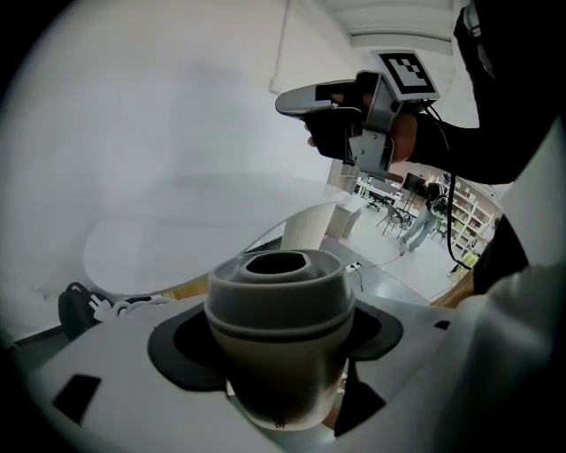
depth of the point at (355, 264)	48 inches
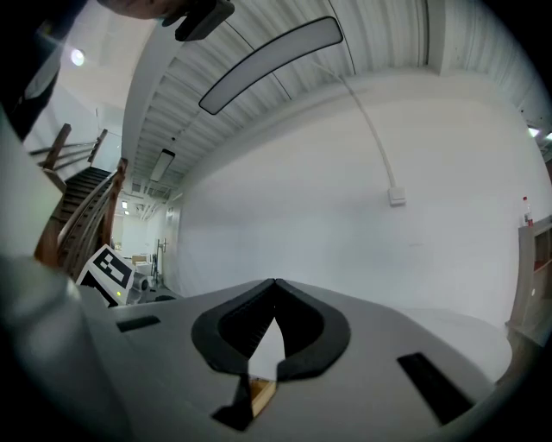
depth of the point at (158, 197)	120 inches
